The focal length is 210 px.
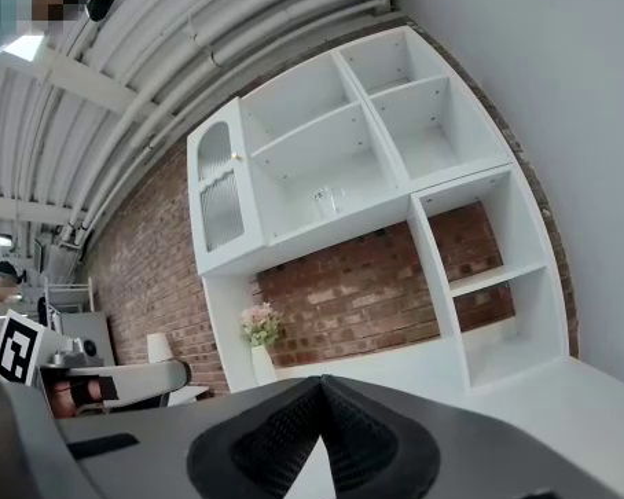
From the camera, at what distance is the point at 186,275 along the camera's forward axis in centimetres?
121.0

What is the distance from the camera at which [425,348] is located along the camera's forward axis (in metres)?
0.603

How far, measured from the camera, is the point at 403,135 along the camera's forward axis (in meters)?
0.731

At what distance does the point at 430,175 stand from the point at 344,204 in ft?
1.202

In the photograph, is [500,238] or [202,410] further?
[500,238]

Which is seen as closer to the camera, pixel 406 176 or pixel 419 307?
pixel 406 176

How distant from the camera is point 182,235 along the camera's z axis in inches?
49.86

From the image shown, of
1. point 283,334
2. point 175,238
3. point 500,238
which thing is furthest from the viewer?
point 175,238

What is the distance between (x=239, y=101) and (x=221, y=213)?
1.615ft

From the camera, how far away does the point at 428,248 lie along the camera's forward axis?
0.471 metres

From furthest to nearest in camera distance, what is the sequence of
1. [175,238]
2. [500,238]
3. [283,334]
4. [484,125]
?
[175,238] > [283,334] > [500,238] > [484,125]

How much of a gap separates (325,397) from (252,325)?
0.670 metres

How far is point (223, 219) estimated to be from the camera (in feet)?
2.213

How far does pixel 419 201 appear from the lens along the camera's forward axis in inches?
18.24

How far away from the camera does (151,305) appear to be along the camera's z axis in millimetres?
1362

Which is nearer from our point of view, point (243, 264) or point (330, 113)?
point (330, 113)

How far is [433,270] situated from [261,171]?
0.647 metres

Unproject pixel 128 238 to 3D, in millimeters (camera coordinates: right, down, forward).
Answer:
(-1752, -146, 1640)

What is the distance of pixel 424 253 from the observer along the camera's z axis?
554 mm

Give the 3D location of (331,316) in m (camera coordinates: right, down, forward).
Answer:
(0.081, 0.277, 0.820)

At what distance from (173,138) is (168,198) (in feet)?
1.834

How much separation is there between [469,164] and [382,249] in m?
0.429

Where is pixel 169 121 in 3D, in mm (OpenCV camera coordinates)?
(-1083, -998, 1314)
